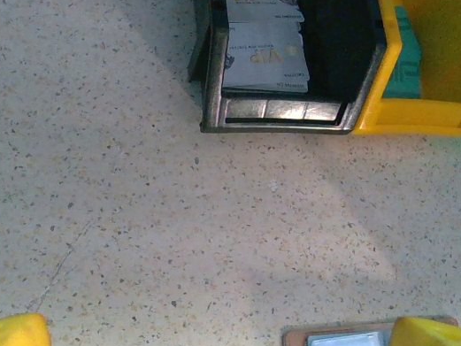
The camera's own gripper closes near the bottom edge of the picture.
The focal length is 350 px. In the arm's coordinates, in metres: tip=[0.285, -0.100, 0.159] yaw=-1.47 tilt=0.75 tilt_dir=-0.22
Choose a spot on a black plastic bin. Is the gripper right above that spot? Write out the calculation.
Black plastic bin: pixel (341, 32)
Going straight down, the gripper lands at: (156, 307)
Offset right in the image: about 0.125 m
Offset up in the image: about 0.202 m
Image right, in the arm's axes = (cos(yaw), sin(yaw)) = (cos(-1.47), sin(-1.47)) = (0.101, -0.995)
Image up, in the arm's axes = (-sin(yaw), cos(yaw)) = (0.995, 0.101)
Move = offset right * image right + offset up * image up = 0.125 * (0.101, -0.995) + 0.202 * (0.995, 0.101) = (0.214, -0.104) m
New position = tip + move = (0.285, -0.100) + (0.214, -0.104) = (0.499, -0.204) m
Length of the move = sqrt(0.214^2 + (-0.104)^2) = 0.238 m
Lined up (within 0.02 m)? 0.238 >= 0.02, so no
